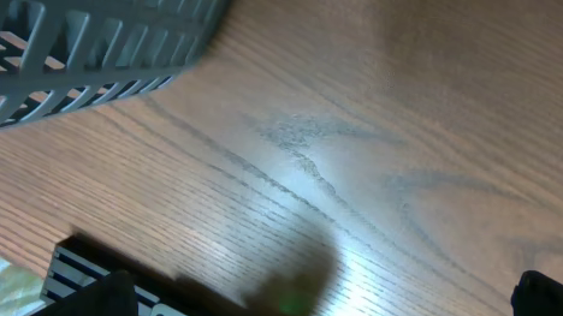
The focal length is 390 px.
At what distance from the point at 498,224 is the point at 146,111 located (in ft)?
0.979

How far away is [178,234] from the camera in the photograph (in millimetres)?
351

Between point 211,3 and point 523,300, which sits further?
point 211,3

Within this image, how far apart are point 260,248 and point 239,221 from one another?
29 millimetres

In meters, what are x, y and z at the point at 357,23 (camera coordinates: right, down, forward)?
(0.057, -0.100, 0.285)

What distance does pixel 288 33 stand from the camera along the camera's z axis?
29.8 centimetres

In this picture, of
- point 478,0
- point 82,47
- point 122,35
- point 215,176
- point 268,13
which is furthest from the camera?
point 215,176

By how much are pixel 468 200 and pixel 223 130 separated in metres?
0.202

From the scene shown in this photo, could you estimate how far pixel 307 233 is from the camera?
1.064ft

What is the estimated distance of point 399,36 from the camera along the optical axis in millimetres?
280

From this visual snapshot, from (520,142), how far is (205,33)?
0.247 m

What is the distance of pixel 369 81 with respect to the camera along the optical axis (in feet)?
0.954

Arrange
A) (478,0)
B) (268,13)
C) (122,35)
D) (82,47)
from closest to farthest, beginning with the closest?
(82,47) < (122,35) < (478,0) < (268,13)

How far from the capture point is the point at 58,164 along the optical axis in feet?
1.197

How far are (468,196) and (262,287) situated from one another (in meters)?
0.188

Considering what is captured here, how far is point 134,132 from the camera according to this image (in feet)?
1.124

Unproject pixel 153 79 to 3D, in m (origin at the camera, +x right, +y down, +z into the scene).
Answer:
(-0.085, -0.052, 0.270)

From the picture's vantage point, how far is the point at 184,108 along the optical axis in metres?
0.329

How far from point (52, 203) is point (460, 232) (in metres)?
0.357

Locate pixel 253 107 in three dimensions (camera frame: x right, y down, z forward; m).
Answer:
(-0.022, -0.040, 0.315)

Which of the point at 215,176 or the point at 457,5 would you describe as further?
the point at 215,176

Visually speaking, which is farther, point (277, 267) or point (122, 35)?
point (277, 267)

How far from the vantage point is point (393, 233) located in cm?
30.7
